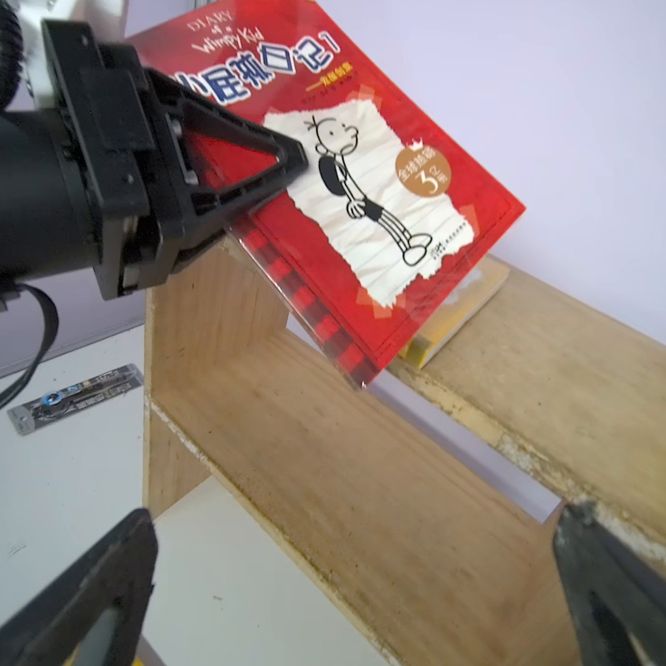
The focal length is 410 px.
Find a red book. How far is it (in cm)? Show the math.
Pixel: (391, 217)
Opposite edges: (167, 22), (444, 299)
Span in pixels = √((444 - 167)² + (299 - 22)²) = 392 px
Real span ≈ 21.1 cm
Distance from the camera = focal length · real span / span in pixels = 410 · 21.1 / 392 = 22.1 cm
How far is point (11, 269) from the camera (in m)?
0.150
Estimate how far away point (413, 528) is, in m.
0.378
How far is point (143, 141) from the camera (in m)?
0.140
